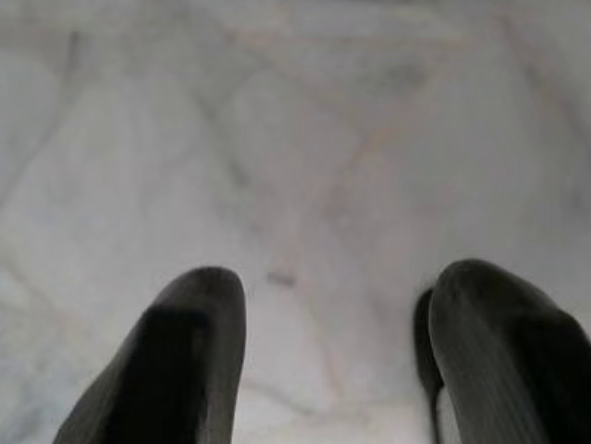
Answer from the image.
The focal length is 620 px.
- camera to the marble floor at (36,113) distance pls
- 32.2 inches.
- Let me check the distance from the marble floor at (36,113) to the surface at (334,431).
- 22.0 inches.
- Taking the surface at (361,178) as the reference, how far behind it is the surface at (12,215) in depth?
- 4.6 inches.
- the surface at (334,431) vs the surface at (74,235), which is further away
- The surface at (74,235).
- Tell me the distance between the camera and the surface at (370,134).
- 26.9 inches.
- So how far away from us is the surface at (241,133) in this picture?
- 28.2 inches.
